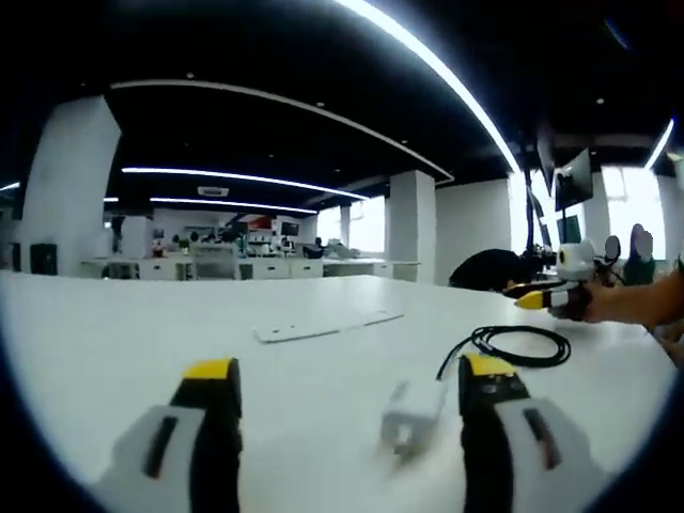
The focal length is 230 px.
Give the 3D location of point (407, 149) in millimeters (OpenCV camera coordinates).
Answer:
(1084, -1888, 3572)

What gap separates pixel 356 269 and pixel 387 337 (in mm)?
3126

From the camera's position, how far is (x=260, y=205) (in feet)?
19.465

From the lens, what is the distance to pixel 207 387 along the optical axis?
6.4cm

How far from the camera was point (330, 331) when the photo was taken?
0.343 meters

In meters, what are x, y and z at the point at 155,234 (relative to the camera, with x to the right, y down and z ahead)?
(-5.598, -0.616, 4.797)

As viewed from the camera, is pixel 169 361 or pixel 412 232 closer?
pixel 169 361

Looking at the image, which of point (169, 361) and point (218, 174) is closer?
point (169, 361)

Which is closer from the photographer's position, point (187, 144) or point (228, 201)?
point (187, 144)

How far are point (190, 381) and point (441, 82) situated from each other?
305.6cm

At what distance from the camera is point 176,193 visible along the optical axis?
15.761 feet

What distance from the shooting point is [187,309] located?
14.67 inches

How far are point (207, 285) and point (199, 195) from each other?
608.6 centimetres

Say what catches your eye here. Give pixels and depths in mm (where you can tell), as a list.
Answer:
- small white charger adapter (413, 420): 101 mm
- thin black cable (521, 344)

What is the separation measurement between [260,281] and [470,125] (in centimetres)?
359.8

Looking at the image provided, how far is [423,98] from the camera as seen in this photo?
7.467ft

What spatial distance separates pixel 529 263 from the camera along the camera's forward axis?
70.7 centimetres

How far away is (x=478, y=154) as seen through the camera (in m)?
3.467
